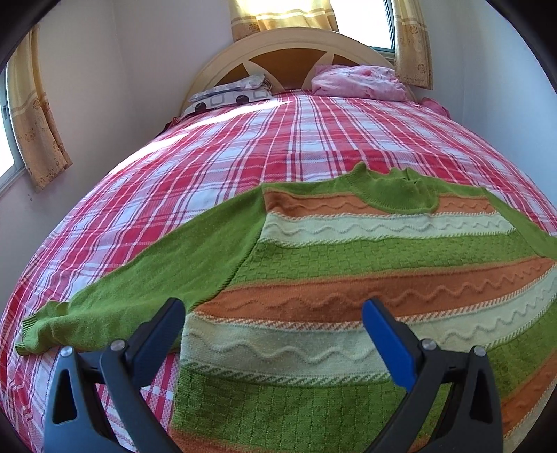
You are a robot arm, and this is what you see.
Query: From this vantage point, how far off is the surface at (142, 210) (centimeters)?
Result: 30.4 centimeters.
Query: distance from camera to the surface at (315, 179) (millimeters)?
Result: 286 millimeters.
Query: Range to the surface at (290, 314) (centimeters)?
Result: 13.4 centimeters.
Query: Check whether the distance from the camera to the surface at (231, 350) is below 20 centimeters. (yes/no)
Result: Yes.
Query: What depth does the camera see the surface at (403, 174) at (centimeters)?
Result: 25.5 centimeters.
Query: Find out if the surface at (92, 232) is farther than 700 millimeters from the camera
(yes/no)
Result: No.
